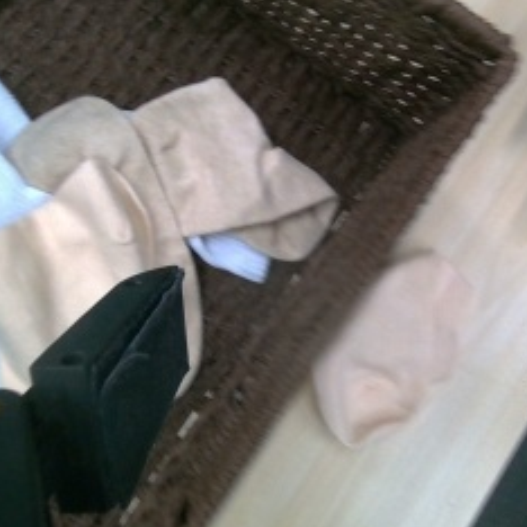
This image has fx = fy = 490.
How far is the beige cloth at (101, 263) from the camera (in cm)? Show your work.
Actual span ≈ 18.5 cm
Opposite edges: (0, 375), (244, 106)
Span in the image = sqrt((244 - 0)^2 + (375 - 106)^2) = 363 px
Depth = focal length * actual span / span in the image = 490 * 18.5 / 363 = 25.0 cm
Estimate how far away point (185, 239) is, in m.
0.27
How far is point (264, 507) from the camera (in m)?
0.28
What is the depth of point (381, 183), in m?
0.26
